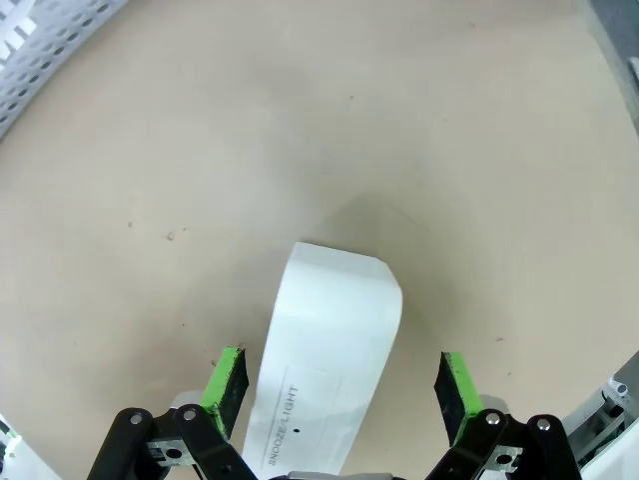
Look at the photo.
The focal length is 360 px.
Estimate the camera's range to the white rectangular box at (329, 350). [centimeters] A rough figure will do. Say it as you would aloud. Thirteen centimetres
How far does point (362, 31) lie from the point of view of this shot? [centimeters] A rough figure will do. Say it as you would aloud. Seventeen centimetres
the camera and the basket at (50, 50) more than 6.9 centimetres apart? Return a boolean. True
Give me the range from the camera to the beige table at (300, 129). [centimeters] A rough figure will do. Say it as you would aloud. Eighteen centimetres
Give me the depth of point (552, 318). [centimeters] A rough figure will do. Say it as you would aloud. Twenty-one centimetres
What depth does the camera see point (470, 128) at? [centimeters] A rough figure will do. Say it as you would aloud. Eighteen centimetres
